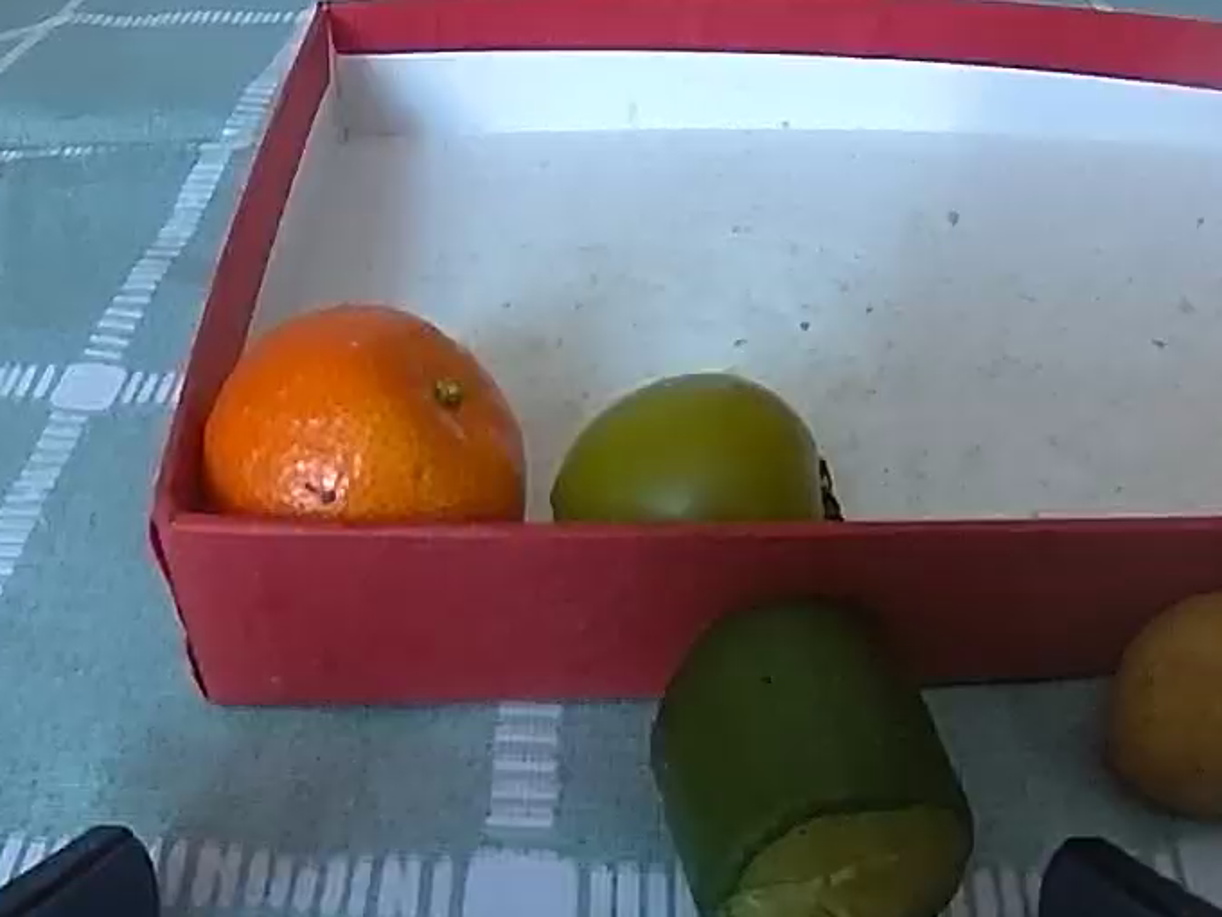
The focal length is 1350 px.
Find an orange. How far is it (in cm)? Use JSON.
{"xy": [362, 416], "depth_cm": 16.0}
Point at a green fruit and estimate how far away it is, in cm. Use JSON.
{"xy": [701, 448], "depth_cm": 16.7}
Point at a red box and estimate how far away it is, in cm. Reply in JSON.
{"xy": [292, 610], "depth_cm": 16.0}
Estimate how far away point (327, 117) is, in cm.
28.6
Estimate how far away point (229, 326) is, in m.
0.195
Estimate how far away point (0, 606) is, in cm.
19.0
